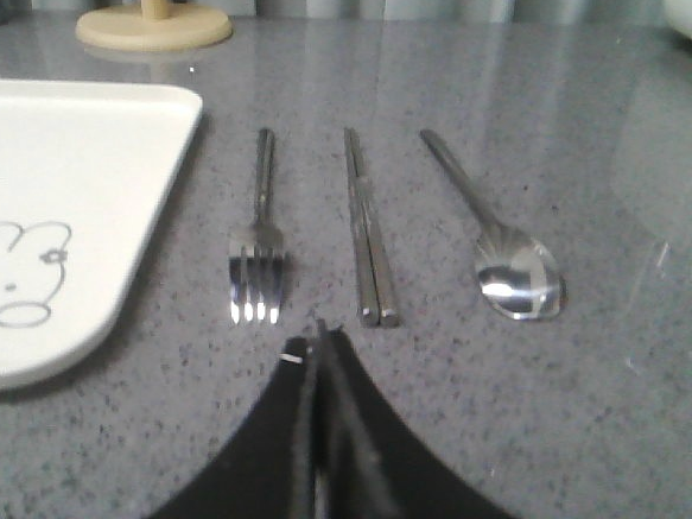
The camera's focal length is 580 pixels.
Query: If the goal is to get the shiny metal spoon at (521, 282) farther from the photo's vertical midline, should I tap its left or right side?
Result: left
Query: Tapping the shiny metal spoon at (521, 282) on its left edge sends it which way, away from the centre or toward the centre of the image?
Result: away from the centre
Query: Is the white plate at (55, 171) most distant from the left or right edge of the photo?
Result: right
